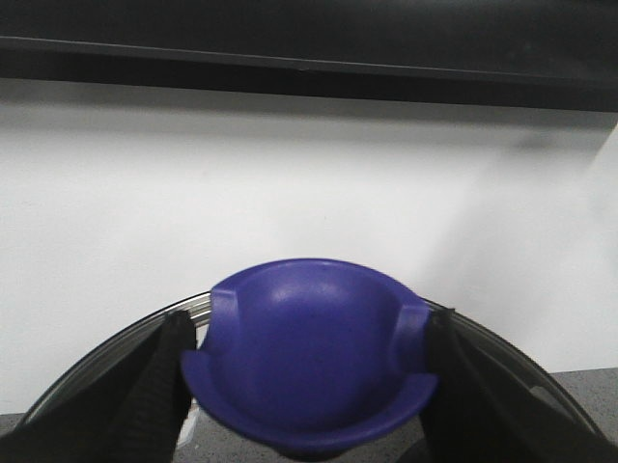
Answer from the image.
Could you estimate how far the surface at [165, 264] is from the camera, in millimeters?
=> 396
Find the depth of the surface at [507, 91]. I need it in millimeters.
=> 330
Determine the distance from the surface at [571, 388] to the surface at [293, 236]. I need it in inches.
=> 13.8
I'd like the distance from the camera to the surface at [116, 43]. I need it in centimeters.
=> 26.9
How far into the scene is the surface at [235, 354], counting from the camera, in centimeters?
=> 11.4
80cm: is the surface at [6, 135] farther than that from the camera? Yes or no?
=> No
